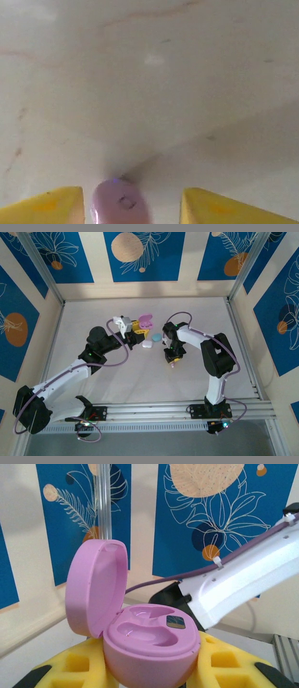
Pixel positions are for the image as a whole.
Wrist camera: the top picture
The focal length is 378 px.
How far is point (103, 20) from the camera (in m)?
0.08
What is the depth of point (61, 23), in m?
0.09
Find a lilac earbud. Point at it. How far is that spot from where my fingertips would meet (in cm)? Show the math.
Where the fingertips would meet: pixel (132, 204), depth ≈ 9.4 cm
Lilac earbud: pixel (123, 216), depth ≈ 10.6 cm
Ahead = object depth − fingertip depth = 10.6 − 9.4 = 1.2 cm
Right of the fingertips ≈ -0.2 cm
Down from the fingertips ≈ 0.8 cm
Straight-line distance = √(ahead² + right² + down²) = √(1.2² + (-0.2)² + 0.8²) = 1.5 cm
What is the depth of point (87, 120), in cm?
10.0
